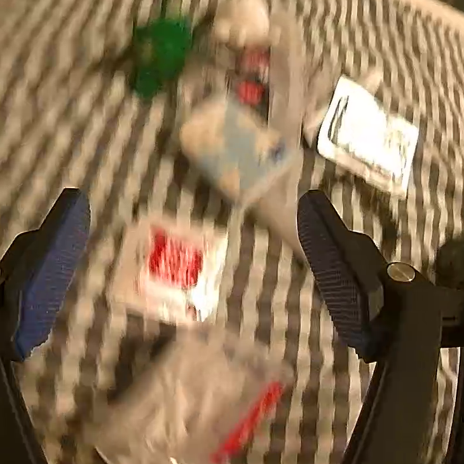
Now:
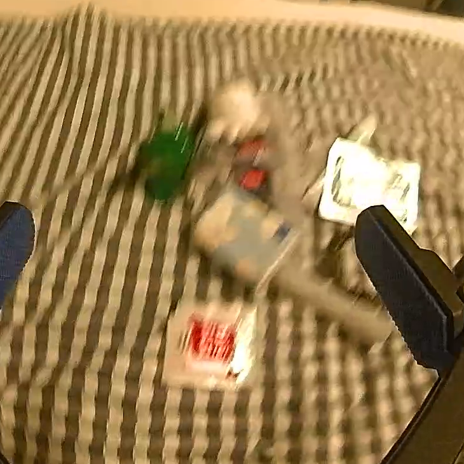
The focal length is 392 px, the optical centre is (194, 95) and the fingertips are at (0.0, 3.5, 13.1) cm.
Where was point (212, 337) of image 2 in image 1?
[175, 258]
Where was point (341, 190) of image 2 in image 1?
[340, 131]
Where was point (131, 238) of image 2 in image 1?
[102, 127]
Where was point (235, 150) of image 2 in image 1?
[237, 58]
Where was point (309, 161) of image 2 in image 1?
[313, 91]
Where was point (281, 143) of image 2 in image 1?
[287, 64]
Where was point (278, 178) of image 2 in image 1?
[276, 100]
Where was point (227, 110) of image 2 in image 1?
[237, 14]
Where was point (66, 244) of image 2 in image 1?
[27, 119]
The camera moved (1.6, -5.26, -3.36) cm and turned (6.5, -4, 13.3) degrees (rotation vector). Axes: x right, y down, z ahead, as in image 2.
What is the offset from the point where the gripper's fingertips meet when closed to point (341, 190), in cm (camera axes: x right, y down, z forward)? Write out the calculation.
Same point in image 1: (340, 131)
Lens distortion: too large to triangulate
Depth ≈ 31.9 cm
Right of the camera ≈ 12.9 cm
Down from the camera ≈ 8.3 cm
From the fingertips = (right, down, depth) - fingertips = (12.9, 8.3, 31.9) - (0.0, 3.5, 13.1) = (12.9, 4.8, 18.8) cm
If I closed now, would that point be between the fingertips? no
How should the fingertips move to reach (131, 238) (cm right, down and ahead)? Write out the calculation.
Same point in image 1: (102, 127)
Lens distortion: too large to triangulate
Depth ≈ 30.7 cm
Right of the camera ≈ -5.2 cm
Down from the camera ≈ 11.8 cm
From the fingertips = (right, down, depth) - fingertips = (-5.2, 11.8, 30.7) - (0.0, 3.5, 13.1) = (-5.2, 8.3, 17.6) cm
If I closed now, would that point be between the fingertips? no
